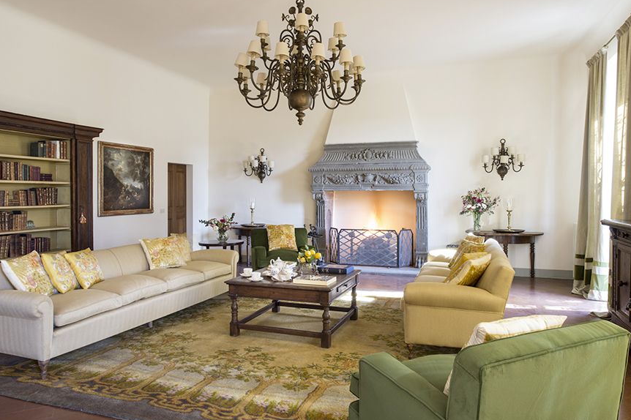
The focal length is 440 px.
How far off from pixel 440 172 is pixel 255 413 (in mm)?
5745

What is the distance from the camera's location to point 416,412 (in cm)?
174

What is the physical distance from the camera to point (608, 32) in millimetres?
5368

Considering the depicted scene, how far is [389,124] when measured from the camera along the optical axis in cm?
768

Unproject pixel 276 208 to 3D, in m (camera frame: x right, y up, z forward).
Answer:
(-0.76, 0.04, 8.62)

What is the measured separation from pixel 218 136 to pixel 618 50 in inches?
268

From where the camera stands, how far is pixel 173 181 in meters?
8.44

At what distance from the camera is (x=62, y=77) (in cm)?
585

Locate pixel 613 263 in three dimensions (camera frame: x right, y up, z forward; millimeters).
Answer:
(2774, -498, 4114)

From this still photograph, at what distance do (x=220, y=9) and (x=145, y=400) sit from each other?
13.7 feet

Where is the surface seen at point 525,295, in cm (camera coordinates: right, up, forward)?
(275, -111, 580)

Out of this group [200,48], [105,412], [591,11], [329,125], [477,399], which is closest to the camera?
[477,399]

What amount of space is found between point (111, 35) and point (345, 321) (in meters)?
4.88

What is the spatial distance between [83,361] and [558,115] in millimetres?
7128

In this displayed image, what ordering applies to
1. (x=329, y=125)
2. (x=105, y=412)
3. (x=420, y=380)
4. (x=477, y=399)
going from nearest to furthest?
(x=477, y=399) → (x=420, y=380) → (x=105, y=412) → (x=329, y=125)

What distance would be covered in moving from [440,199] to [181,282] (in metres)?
4.63

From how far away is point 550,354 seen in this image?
158 centimetres

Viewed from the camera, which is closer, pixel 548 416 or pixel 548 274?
pixel 548 416

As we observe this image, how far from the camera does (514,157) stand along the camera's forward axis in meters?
7.12

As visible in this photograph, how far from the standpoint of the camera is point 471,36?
6014 millimetres

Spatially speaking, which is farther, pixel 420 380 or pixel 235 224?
pixel 235 224

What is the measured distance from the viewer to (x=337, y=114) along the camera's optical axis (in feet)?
26.4
